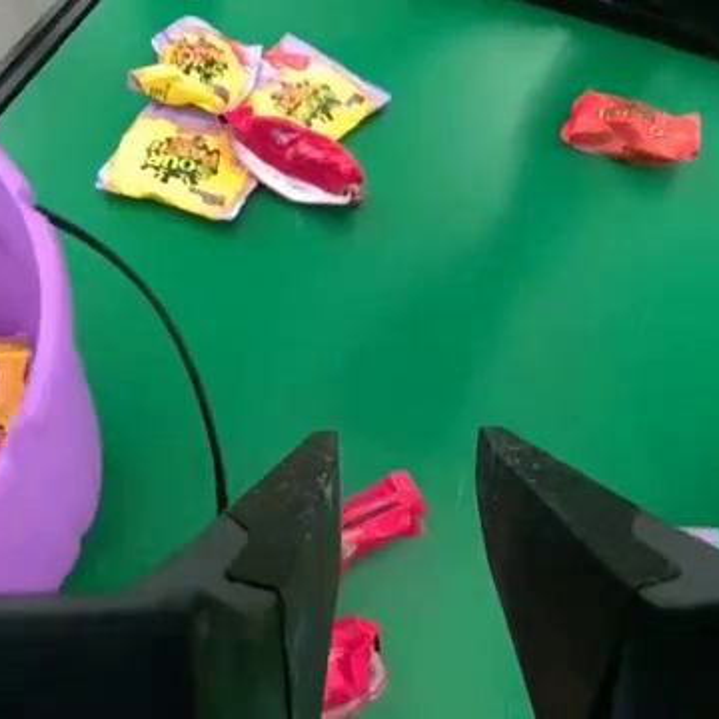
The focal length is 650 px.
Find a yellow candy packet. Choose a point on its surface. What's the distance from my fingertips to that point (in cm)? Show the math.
Where the fingertips would meet: at (404, 467), depth ~ 10.9 cm
Yellow candy packet: at (204, 72), depth ~ 36.3 cm
Ahead = object depth - fingertip depth = 36.3 - 10.9 = 25.4 cm
Right of the fingertips ~ -8.7 cm
Down from the fingertips ~ -17.8 cm
Distance = sqrt(ahead**2 + right**2 + down**2) = sqrt(25.4**2 + (-8.7)**2 + (-17.8)**2) = 32.2 cm
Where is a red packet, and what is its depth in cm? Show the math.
Position in the image: (616, 128)
Edges: (570, 117), (699, 145)
Apparent size = sqrt((699 - 570)**2 + (145 - 117)**2) = 132 px
Physical size ~ 7.8 cm
Distance from the camera = focal length * physical size / apparent size = 650 * 7.8 / 132 = 38.4 cm
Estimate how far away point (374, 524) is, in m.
0.259
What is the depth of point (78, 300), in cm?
30.9
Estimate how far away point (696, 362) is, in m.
0.335
